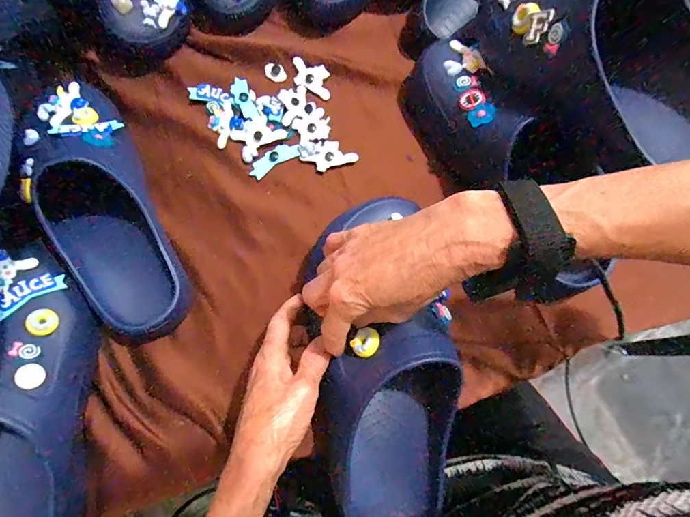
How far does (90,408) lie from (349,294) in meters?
0.295

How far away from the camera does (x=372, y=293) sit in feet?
0.874

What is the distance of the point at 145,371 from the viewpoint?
388 millimetres

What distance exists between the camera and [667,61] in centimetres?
33.3

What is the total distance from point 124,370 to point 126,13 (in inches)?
15.20

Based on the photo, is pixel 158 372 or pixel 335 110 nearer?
pixel 158 372

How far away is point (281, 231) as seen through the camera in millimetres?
439

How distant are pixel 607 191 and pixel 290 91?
1.185 ft

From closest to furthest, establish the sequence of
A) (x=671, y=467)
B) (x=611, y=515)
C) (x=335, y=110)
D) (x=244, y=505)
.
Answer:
(x=611, y=515)
(x=244, y=505)
(x=335, y=110)
(x=671, y=467)

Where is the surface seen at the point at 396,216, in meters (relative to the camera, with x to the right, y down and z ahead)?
(0.045, -0.038, 0.366)

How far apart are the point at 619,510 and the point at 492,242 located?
0.149 m

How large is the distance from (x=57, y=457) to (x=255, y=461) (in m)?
0.187

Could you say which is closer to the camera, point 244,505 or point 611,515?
point 611,515

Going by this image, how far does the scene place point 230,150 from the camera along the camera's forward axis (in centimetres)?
45.9

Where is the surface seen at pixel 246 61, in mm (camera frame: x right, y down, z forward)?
(-124, -246, 494)

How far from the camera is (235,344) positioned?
40.3cm

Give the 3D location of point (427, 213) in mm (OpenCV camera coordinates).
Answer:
(53, -30, 266)

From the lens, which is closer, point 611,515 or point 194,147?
point 611,515

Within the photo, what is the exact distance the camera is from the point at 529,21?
36.0 centimetres

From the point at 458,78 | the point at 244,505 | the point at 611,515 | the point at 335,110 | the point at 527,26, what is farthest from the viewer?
the point at 335,110

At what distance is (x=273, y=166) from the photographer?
458 mm

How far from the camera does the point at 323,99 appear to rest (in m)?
0.488

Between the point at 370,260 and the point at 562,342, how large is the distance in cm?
26.0
